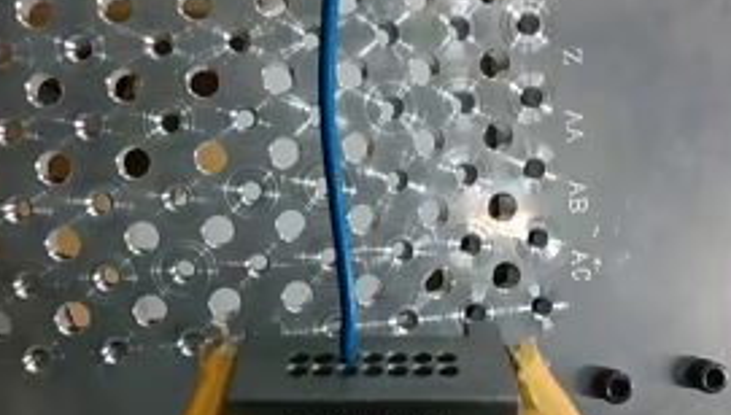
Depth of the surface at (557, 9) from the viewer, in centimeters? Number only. 23.2
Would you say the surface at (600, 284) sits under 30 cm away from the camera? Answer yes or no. Yes.
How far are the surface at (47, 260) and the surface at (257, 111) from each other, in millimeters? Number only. 68
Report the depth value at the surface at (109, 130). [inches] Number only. 8.4
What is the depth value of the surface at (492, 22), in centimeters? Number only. 22.9
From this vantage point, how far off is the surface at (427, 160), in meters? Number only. 0.228
